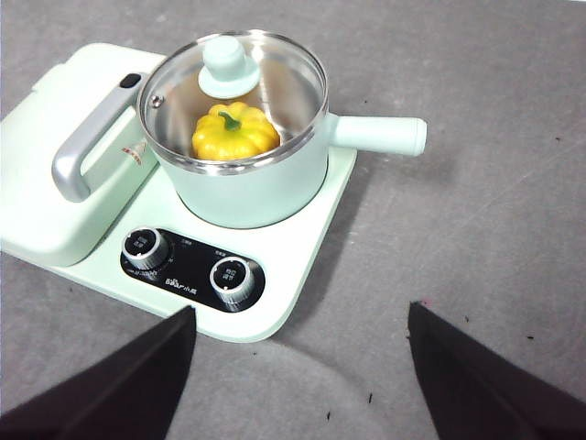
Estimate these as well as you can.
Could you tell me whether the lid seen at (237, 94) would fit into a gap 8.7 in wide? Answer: Yes
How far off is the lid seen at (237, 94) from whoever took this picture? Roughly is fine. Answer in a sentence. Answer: The lid seen at (237, 94) is at a depth of 12 in.
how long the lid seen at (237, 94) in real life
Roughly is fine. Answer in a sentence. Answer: At its longest, the lid seen at (237, 94) measures roughly 6 in.
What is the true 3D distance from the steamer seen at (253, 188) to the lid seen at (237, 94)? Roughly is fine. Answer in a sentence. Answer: The segment joining the steamer seen at (253, 188) and the lid seen at (237, 94) has a length of 3 in.
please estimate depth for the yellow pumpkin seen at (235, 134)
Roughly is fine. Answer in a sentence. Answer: The distance between the camera and the yellow pumpkin seen at (235, 134) comes out to 15 in.
